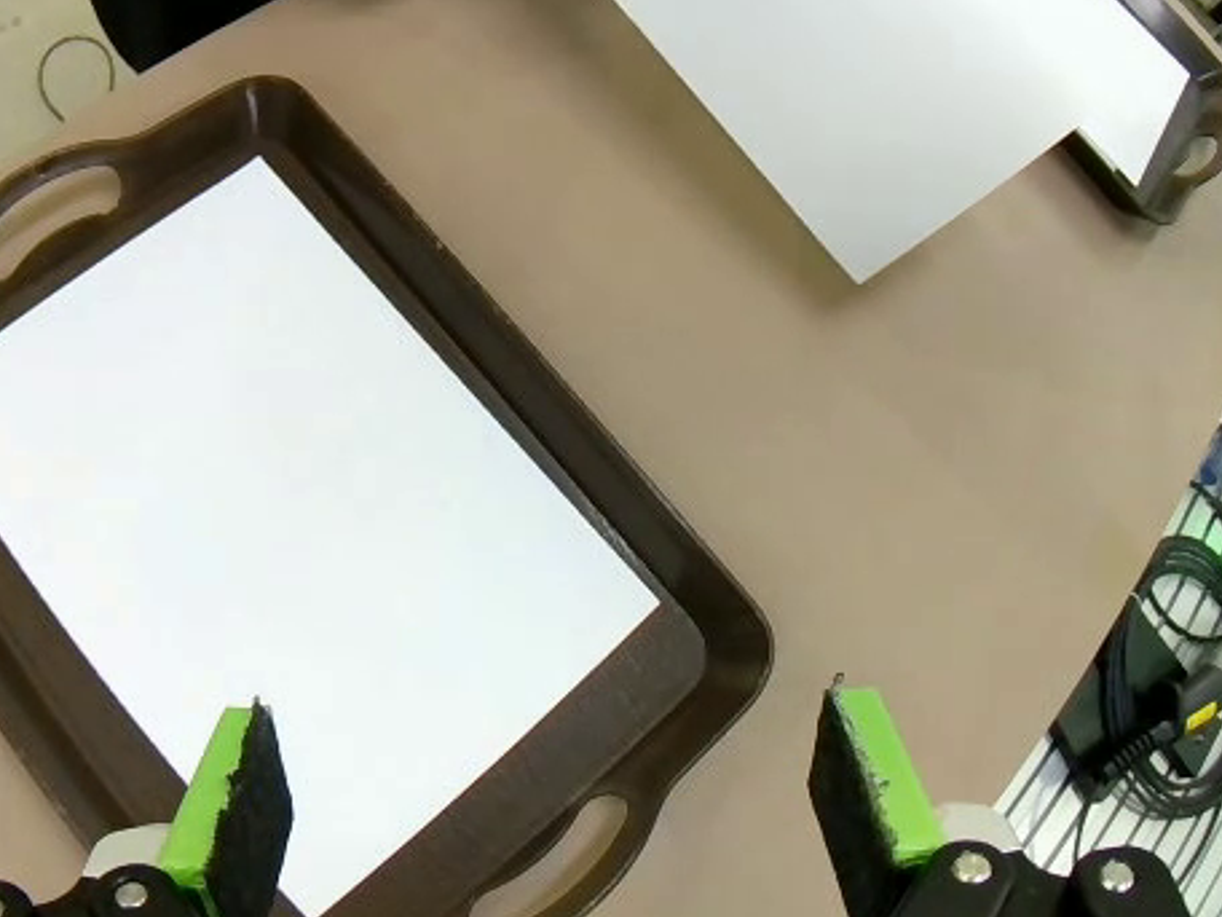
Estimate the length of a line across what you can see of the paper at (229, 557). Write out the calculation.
True span ≈ 20.7 cm
Opposite edges: (102, 671), (443, 368)
Span in pixels = sqrt((443 - 102)^2 + (671 - 368)^2) = 456 px
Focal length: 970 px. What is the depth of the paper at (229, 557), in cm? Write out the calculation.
Depth = focal length * true span / span in pixels = 970 * 20.7 / 456 = 44.0 cm
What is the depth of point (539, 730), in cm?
41.0
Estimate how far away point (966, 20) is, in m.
0.398
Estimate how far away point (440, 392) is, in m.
0.450
